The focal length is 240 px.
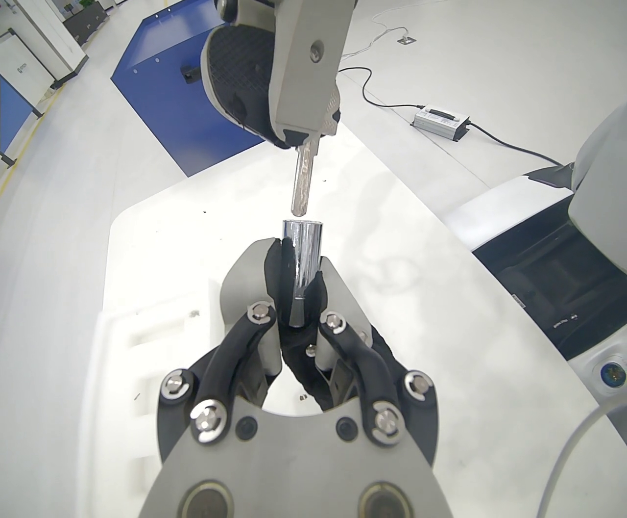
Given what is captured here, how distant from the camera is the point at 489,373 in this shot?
25.1cm

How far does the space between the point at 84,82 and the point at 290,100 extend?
6174mm

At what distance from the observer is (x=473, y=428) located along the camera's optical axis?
23.2 centimetres

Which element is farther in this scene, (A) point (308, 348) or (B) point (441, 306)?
(B) point (441, 306)

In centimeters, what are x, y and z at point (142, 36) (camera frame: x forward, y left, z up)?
(63.4, 47.0, 67.5)

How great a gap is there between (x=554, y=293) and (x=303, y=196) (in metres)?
0.764

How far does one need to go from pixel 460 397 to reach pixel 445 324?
0.266 feet

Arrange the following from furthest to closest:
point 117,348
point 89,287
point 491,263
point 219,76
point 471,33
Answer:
point 471,33
point 89,287
point 491,263
point 117,348
point 219,76

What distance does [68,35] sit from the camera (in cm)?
394.9

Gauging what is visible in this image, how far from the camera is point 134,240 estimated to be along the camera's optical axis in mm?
498

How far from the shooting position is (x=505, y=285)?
1.952 ft

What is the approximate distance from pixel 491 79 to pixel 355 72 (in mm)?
959

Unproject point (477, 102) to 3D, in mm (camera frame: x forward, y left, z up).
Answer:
(1338, -1077, 977)

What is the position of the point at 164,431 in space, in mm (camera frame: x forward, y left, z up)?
(61, 37, -46)

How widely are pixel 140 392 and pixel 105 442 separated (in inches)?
2.75

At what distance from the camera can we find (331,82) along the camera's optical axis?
0.269ft

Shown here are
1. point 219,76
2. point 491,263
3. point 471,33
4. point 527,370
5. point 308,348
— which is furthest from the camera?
point 471,33

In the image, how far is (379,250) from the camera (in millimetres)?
355

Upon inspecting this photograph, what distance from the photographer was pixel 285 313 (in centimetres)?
10.8

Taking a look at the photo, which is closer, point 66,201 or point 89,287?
point 89,287

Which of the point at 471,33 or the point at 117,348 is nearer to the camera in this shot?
the point at 117,348

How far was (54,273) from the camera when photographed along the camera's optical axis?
4.709ft

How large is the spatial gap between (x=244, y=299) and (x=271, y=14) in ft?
0.354
